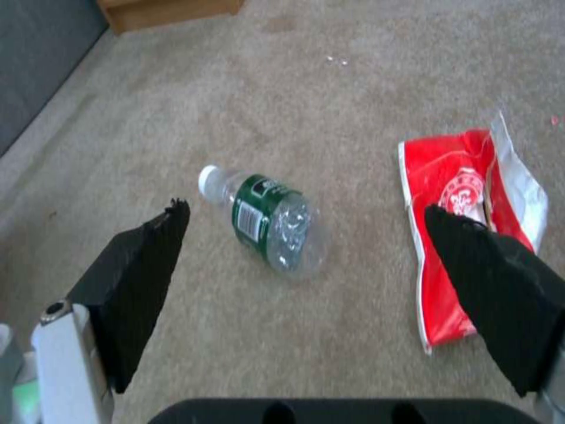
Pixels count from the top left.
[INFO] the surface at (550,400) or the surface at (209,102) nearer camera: the surface at (550,400)
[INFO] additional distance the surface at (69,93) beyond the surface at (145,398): 41.9 centimetres
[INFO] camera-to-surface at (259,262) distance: 31.7 centimetres
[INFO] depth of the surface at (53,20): 71.0 centimetres
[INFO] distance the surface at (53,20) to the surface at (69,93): 15.0 centimetres
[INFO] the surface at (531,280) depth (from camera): 7.5 centimetres
